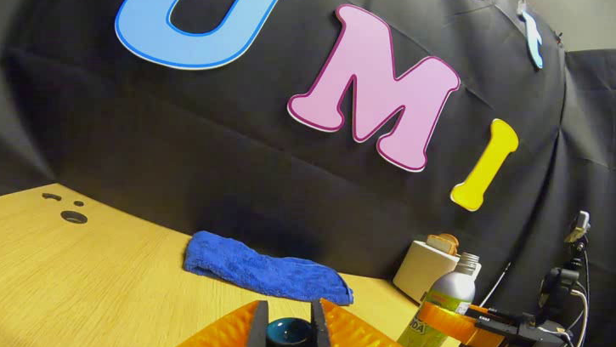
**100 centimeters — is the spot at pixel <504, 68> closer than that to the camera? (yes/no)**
yes

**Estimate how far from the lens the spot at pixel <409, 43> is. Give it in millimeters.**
roughly 531 millimeters

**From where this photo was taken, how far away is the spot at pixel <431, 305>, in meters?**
roughly 0.263 meters

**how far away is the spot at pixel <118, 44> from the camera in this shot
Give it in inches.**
roughly 14.9 inches

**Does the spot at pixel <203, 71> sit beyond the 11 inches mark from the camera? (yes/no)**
yes

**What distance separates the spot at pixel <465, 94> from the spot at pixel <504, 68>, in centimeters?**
roughly 22.8 centimeters

